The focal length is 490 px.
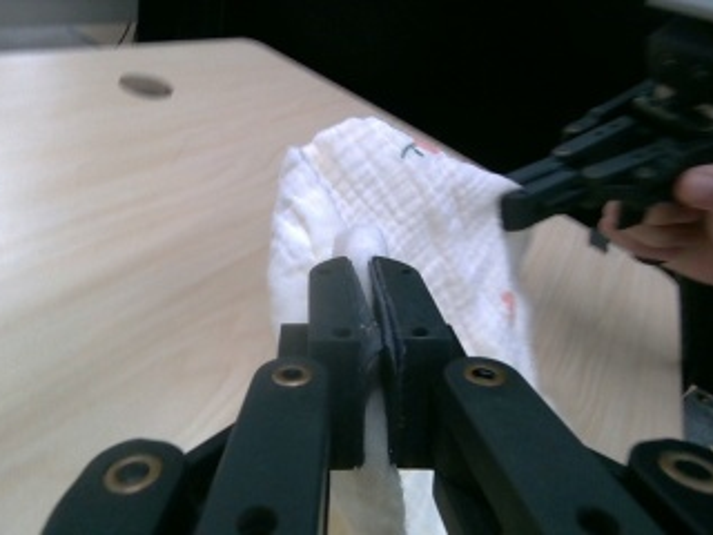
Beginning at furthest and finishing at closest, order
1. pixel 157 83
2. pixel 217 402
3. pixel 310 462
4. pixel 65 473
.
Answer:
pixel 157 83
pixel 217 402
pixel 65 473
pixel 310 462

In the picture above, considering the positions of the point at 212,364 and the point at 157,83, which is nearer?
the point at 212,364

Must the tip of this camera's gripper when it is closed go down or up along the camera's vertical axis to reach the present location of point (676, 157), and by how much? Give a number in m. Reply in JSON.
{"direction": "up", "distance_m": 0.061}

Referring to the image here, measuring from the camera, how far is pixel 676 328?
17.52 inches

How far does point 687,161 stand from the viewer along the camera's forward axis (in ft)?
0.814

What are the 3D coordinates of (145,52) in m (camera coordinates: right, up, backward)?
(-0.227, 0.232, -0.501)

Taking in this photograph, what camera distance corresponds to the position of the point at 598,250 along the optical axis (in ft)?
1.687

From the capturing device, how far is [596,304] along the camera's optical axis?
42.7 cm

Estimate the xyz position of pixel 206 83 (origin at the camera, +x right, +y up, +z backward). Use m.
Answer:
(-0.159, 0.193, -0.495)

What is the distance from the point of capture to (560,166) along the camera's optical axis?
266mm

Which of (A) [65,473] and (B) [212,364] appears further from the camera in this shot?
(B) [212,364]

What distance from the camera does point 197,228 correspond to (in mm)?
315

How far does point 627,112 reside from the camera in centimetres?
28.0

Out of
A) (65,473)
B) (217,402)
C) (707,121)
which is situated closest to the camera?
(65,473)

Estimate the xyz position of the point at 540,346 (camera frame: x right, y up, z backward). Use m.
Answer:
(0.128, -0.056, -0.352)

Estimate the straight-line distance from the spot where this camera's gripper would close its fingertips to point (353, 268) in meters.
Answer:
0.009

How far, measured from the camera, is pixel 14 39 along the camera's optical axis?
1.358 meters

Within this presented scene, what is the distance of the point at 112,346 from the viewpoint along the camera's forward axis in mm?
226

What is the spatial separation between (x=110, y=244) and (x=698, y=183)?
0.315 meters

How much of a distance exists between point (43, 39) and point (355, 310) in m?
1.867

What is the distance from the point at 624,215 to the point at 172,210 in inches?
10.88

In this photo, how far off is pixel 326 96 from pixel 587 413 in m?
0.439

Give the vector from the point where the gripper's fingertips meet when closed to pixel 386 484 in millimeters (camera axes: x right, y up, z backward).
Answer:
(6, -35, 19)

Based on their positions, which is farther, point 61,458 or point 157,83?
point 157,83

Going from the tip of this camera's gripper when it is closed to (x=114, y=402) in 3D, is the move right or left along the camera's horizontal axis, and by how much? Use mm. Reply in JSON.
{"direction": "left", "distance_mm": 107}

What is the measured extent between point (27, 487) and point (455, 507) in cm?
17.4

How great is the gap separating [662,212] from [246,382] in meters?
0.248
